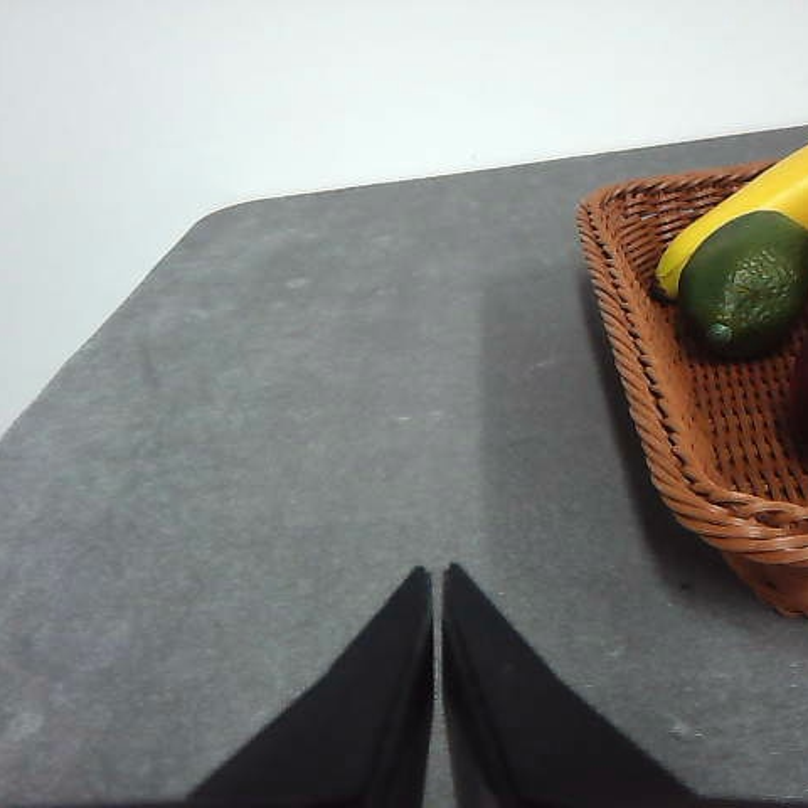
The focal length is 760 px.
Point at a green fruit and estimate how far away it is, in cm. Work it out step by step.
Location: (749, 276)
Opposite edges: (705, 345), (789, 219)
Span in the image = √((789 − 705)² + (345 − 219)²) = 151 px
True span ≈ 7.0 cm
Distance = focal length × true span ÷ span in the image = 760 × 7.0 ÷ 151 = 35.2 cm
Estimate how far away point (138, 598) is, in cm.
30.1
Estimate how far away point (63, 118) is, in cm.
70.4
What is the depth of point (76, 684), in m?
0.27
